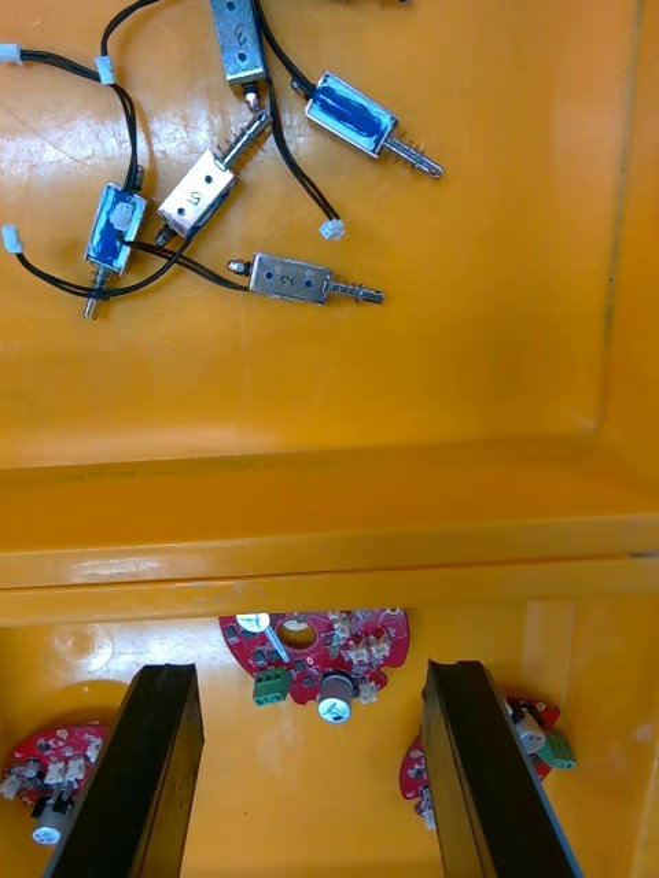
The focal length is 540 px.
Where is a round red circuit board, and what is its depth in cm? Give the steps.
Pixel: (330, 641)
Edges: (238, 661), (405, 654)
Span in the image = sqrt((405 - 238)^2 + (661 - 654)^2) = 167 px
Actual span ≈ 8.4 cm
Depth = focal length * actual span / span in the image = 540 * 8.4 / 167 = 27.2 cm
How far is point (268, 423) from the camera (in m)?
0.236
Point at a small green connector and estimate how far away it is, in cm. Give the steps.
Pixel: (267, 687)
Edges: (254, 687), (288, 687)
Span in the image = 288 - 254 = 34 px
Actual span ≈ 1.7 cm
Depth = focal length * actual span / span in the image = 540 * 1.7 / 34 = 27.0 cm
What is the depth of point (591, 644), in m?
0.257
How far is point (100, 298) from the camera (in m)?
0.210
